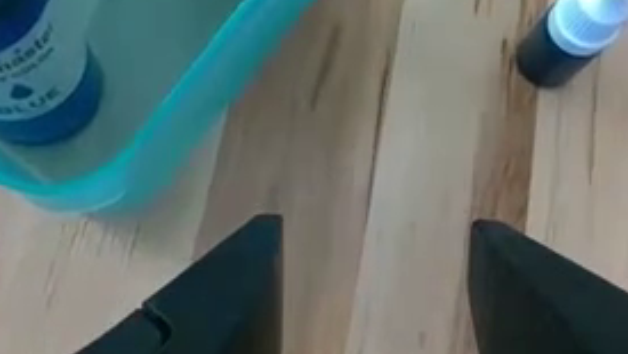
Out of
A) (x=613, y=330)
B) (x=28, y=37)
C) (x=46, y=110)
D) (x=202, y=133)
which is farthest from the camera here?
(x=202, y=133)

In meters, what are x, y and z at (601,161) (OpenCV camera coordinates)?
(0.084, -0.005, 0.215)

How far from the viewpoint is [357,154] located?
0.210 m

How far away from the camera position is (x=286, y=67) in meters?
0.214

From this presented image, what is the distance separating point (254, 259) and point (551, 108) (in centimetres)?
15.3

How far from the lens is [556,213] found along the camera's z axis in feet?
0.689

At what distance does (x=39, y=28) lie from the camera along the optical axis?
155mm

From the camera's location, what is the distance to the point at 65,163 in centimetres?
20.1

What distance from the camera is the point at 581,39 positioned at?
0.624 feet

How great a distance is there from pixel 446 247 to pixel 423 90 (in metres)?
0.047

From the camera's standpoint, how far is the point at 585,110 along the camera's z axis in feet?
0.719

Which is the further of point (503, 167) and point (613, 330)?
point (503, 167)

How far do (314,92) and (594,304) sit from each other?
0.470 feet

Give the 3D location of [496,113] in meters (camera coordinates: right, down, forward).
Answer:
(0.054, -0.019, 0.216)

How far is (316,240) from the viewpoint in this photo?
202mm

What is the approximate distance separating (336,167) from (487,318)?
113 millimetres

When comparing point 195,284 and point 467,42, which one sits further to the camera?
point 467,42

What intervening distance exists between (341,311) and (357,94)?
6.2 centimetres

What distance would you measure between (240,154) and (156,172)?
0.079 ft

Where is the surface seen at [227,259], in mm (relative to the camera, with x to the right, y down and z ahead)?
(-10, 10, 90)

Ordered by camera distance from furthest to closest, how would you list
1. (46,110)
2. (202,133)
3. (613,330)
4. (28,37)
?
(202,133) → (46,110) → (28,37) → (613,330)

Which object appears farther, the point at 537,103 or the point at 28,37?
the point at 537,103

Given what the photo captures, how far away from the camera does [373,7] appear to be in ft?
0.728
